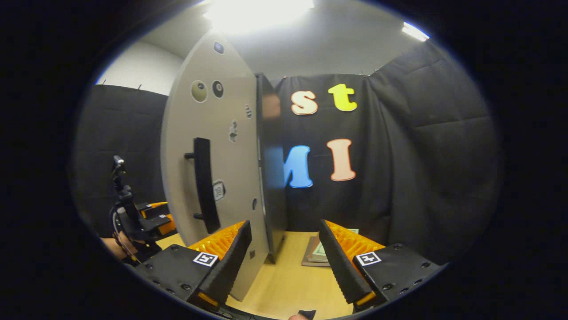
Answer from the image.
The estimated depth of point x=362, y=158 from the camera is 77.0 centimetres.
Out of point x=383, y=168 and point x=327, y=65, the one further from the camera is point x=327, y=65.
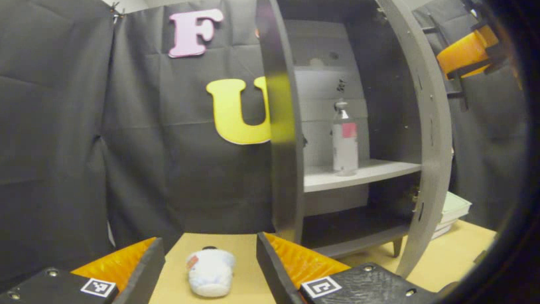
The estimated depth of the white plush toy at x=209, y=272 from the camera is 45.6 centimetres.
Out of point x=216, y=18 and point x=342, y=172, the one further from the camera is point x=216, y=18.
